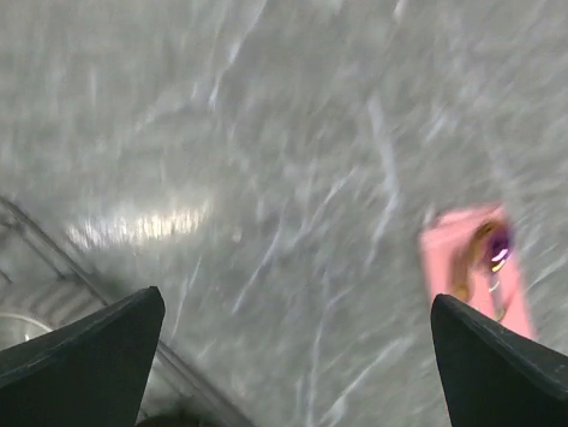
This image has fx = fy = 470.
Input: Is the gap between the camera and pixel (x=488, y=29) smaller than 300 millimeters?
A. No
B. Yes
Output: A
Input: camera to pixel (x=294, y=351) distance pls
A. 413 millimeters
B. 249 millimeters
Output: A
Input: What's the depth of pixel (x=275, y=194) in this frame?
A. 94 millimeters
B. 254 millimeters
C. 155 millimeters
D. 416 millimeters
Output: D
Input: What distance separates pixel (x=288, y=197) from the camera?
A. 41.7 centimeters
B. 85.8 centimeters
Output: A
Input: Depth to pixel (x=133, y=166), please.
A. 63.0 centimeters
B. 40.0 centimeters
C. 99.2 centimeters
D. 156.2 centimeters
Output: B
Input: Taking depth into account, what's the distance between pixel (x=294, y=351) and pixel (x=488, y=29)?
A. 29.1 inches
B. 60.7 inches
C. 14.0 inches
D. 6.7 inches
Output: C
